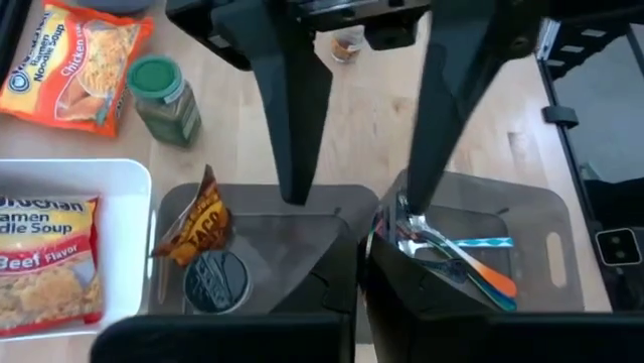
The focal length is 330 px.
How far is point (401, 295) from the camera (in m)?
0.064
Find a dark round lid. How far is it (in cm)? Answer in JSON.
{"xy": [216, 280], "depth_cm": 22.2}
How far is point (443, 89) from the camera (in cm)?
9.4
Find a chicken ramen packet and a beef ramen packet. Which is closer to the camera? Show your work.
Chicken ramen packet: at (75, 61), depth ≈ 34.2 cm
Beef ramen packet: at (45, 256), depth ≈ 26.1 cm
Depths: 26.1 < 34.2
Answer: beef ramen packet
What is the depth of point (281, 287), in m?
0.337
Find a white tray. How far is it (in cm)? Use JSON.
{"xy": [142, 182], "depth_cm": 29.7}
